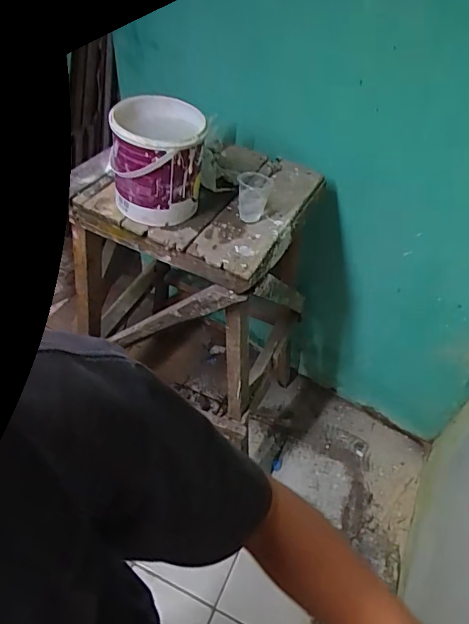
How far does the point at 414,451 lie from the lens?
1.702 metres

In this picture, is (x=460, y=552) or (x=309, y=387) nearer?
(x=460, y=552)

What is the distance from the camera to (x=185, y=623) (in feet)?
4.415

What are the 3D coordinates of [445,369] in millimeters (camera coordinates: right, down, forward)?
(647, 177, 1442)

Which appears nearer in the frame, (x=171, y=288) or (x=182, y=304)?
(x=182, y=304)

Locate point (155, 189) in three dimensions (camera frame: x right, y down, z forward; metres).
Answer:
(-0.154, -0.240, 0.916)

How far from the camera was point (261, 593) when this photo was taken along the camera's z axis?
4.483ft

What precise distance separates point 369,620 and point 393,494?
4.375ft

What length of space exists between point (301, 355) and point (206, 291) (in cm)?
89.8

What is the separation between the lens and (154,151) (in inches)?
33.87

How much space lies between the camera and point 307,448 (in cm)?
170.5

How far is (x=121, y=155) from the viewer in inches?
35.09

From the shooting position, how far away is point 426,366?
58.26 inches

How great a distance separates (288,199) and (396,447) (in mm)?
1080

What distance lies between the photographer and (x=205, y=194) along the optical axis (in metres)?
1.087

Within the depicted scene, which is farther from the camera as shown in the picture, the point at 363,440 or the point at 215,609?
the point at 363,440

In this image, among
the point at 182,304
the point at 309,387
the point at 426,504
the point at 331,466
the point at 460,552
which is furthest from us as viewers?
the point at 309,387

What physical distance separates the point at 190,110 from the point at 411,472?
4.579ft

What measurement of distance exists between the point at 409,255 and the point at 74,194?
2.948 ft

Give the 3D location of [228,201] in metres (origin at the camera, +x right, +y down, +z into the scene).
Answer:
(-0.014, -0.250, 1.066)

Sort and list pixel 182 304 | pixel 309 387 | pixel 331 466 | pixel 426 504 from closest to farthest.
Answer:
pixel 182 304 → pixel 426 504 → pixel 331 466 → pixel 309 387

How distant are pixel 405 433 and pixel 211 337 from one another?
2.795 ft

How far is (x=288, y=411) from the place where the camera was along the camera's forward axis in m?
1.798
